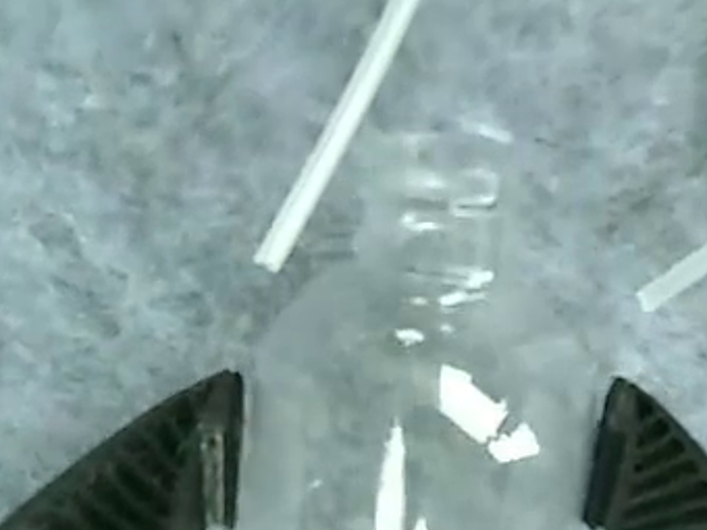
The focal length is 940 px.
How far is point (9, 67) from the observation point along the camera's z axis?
0.117 m

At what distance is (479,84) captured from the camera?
0.122 metres

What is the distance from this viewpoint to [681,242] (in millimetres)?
130

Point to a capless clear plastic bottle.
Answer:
[402, 447]

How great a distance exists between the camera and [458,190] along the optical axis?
12.7cm

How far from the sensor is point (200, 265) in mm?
128

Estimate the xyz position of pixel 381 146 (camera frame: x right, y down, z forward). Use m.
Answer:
(0.004, -0.016, 0.124)

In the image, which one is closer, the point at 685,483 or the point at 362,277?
the point at 685,483

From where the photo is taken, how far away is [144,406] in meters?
0.135

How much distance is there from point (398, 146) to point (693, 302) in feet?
0.156

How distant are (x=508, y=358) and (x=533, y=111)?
33mm

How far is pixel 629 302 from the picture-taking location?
13.3 cm

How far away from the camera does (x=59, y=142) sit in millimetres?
121

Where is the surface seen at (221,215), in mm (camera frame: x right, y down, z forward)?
(-18, -7, 126)

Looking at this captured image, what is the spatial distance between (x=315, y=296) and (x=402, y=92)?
0.031 metres

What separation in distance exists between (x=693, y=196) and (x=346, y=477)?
62 millimetres
